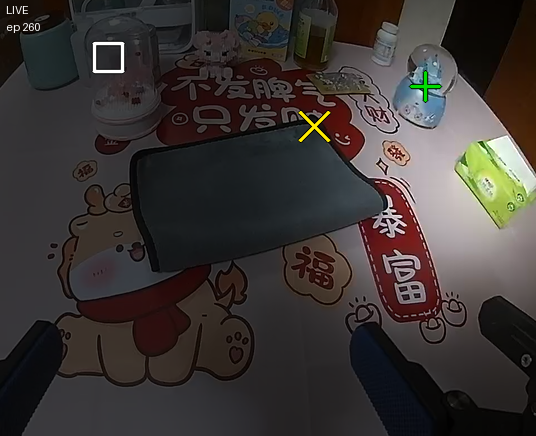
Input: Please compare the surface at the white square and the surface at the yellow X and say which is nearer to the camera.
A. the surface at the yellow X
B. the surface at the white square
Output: B
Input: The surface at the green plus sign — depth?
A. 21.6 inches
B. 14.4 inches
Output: A
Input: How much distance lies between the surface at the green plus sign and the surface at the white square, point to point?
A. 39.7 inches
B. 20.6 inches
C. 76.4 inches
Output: B
